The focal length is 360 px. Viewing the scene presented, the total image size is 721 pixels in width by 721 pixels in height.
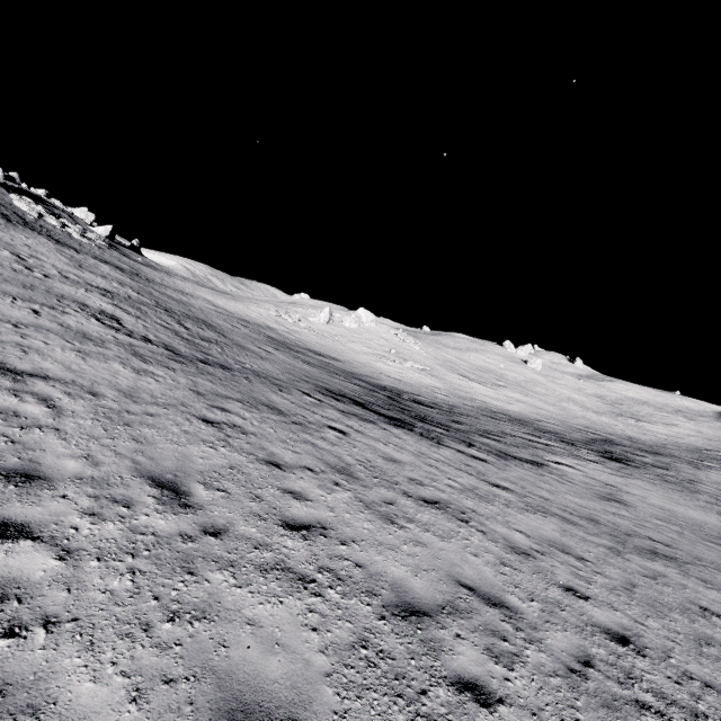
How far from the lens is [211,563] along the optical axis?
4785 millimetres

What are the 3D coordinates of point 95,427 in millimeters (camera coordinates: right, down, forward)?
(-5108, 1291, 6941)

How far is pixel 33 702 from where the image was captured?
113 inches

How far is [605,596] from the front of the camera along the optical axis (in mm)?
7371

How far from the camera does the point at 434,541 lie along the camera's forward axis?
23.7ft

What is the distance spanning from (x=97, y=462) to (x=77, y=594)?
2.69m

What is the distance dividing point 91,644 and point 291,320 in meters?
41.2

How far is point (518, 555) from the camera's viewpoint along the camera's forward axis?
308 inches

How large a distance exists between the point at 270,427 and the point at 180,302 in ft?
76.9

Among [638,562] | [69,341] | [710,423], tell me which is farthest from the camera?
[710,423]

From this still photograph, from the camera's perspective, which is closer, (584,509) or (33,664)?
(33,664)

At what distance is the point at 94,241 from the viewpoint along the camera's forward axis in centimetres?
3941

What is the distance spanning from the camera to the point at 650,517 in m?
14.5

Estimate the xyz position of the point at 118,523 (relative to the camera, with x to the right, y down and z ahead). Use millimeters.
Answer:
(-3302, 2224, 4926)

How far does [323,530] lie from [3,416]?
19.4 feet

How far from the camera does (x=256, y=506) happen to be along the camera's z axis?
20.8 feet

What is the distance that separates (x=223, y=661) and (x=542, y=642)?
4674mm

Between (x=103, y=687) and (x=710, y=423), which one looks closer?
(x=103, y=687)

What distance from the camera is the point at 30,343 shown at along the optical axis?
9.73 metres

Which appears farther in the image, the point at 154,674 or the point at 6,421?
the point at 6,421

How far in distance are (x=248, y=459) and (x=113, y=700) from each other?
491 cm

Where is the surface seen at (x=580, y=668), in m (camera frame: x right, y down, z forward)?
(3.17, 4.43, 5.18)

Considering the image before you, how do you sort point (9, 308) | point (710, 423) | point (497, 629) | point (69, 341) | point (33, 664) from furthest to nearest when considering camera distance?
point (710, 423) > point (9, 308) > point (69, 341) > point (497, 629) > point (33, 664)
